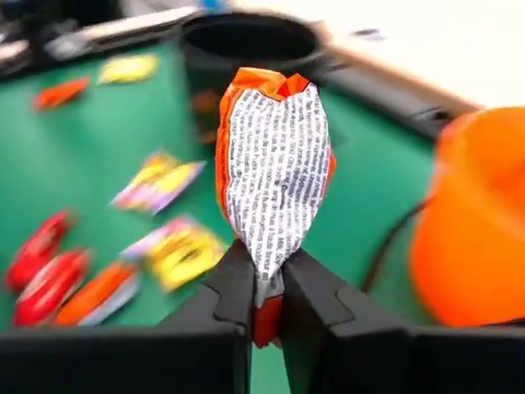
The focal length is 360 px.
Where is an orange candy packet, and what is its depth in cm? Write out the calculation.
Pixel: (272, 164)
Edges: (275, 71), (275, 336)
Span in pixels = 336 - 71 = 265 px
Physical span ≈ 7.5 cm
Distance from the camera = focal length × physical span / span in pixels = 360 × 7.5 / 265 = 10.2 cm
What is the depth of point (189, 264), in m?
0.31
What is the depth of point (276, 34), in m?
0.46
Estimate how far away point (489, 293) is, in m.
0.23
